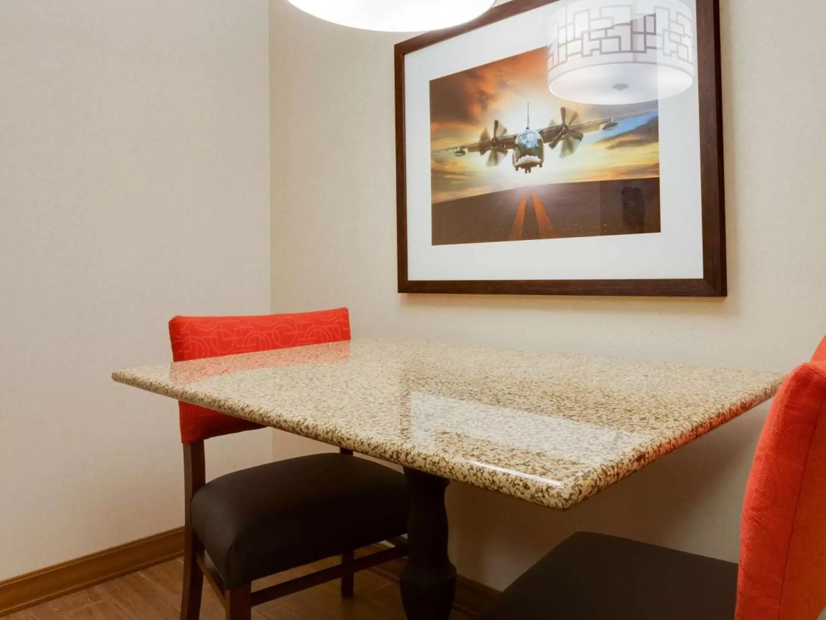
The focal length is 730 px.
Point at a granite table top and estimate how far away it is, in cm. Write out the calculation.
Pixel: (471, 408)
Opposite edges: (113, 376), (765, 397)
Span in pixels = sqrt((765 - 113)^2 + (397 - 376)^2) = 652 px
Physical span: about 101.9 cm
Distance = focal length * physical span / span in pixels = 730 * 101.9 / 652 = 114.1 cm
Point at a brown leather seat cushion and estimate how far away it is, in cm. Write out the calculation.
Pixel: (297, 513)
Opposite edges: (196, 532), (406, 492)
Span in pixels = sqrt((406 - 196)^2 + (532 - 492)^2) = 214 px
Physical span: about 45.5 cm
Distance = focal length * physical span / span in pixels = 730 * 45.5 / 214 = 155.2 cm
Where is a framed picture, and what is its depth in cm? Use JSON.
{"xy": [568, 139], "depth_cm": 177.3}
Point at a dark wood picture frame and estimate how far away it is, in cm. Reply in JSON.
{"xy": [706, 131], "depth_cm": 154.6}
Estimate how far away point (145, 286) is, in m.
2.371
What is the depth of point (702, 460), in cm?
157.6
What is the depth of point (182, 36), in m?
2.491
